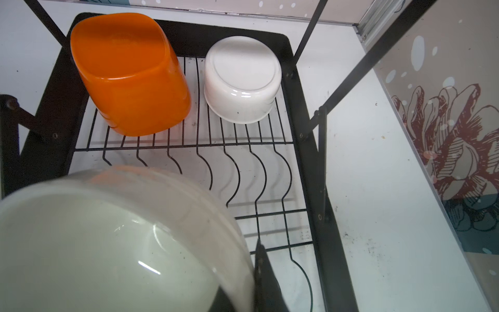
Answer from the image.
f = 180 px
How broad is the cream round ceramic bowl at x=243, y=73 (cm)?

9.4

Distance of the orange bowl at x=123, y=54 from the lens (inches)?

6.6

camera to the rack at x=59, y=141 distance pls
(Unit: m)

0.181

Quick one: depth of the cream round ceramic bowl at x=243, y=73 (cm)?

21.6

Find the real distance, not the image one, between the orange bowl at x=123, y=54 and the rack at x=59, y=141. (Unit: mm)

109

